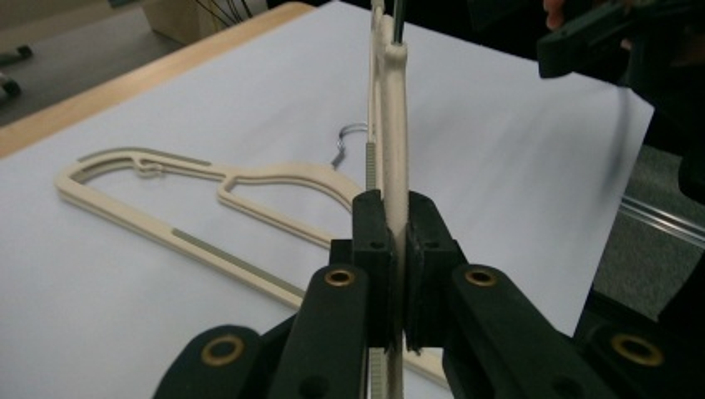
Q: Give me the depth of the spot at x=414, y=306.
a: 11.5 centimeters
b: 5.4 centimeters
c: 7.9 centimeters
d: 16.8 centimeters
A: c
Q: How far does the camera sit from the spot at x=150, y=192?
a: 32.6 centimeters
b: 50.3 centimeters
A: a
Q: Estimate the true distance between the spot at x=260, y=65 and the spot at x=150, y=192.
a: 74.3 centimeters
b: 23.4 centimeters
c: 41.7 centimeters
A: b
